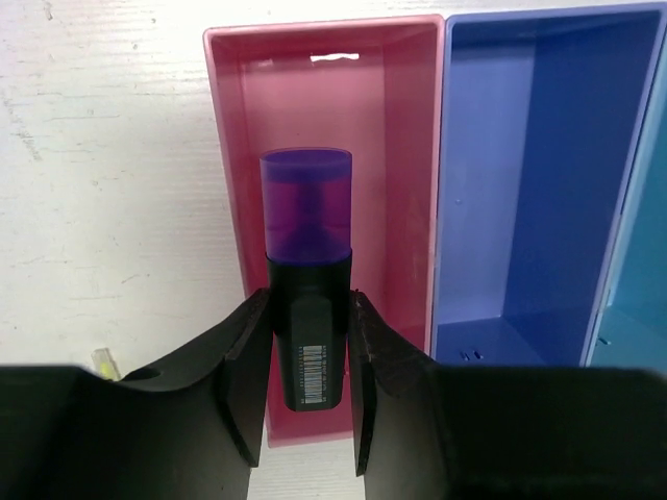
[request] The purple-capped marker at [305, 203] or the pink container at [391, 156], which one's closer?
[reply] The purple-capped marker
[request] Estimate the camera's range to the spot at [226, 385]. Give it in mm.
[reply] 78 mm
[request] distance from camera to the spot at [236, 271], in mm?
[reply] 229 mm
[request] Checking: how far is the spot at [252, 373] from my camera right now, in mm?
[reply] 102 mm
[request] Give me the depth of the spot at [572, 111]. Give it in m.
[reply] 0.18 m
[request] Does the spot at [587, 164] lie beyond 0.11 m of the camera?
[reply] Yes
